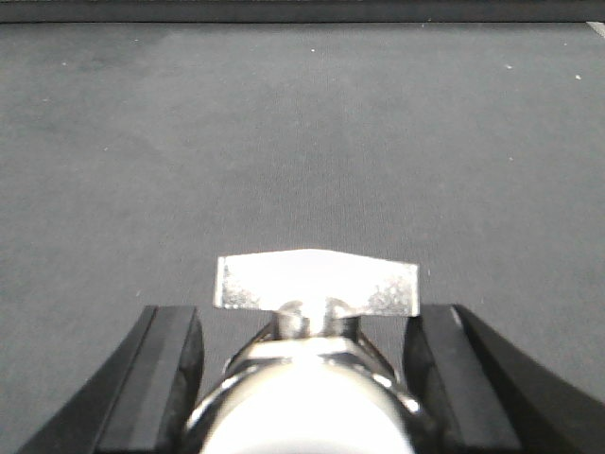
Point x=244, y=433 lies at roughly 7.9 centimetres from the camera.
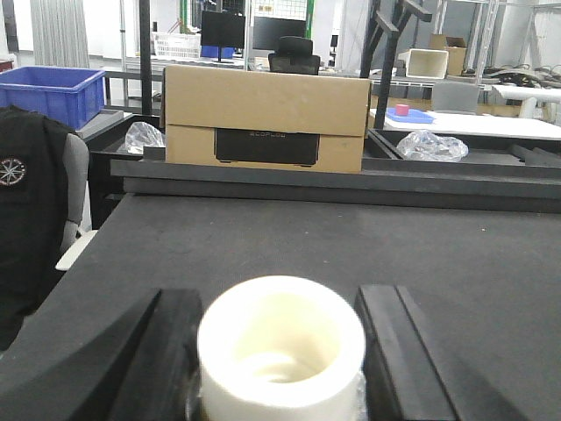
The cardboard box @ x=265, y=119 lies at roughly 95.5 centimetres from the camera.
